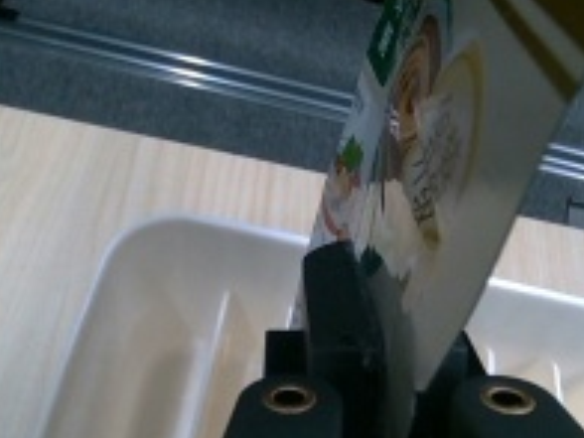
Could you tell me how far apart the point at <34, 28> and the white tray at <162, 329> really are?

1.287 metres

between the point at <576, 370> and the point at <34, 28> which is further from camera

the point at <34, 28>

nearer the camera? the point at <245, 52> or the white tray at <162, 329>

the white tray at <162, 329>

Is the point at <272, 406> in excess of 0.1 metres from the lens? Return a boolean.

false

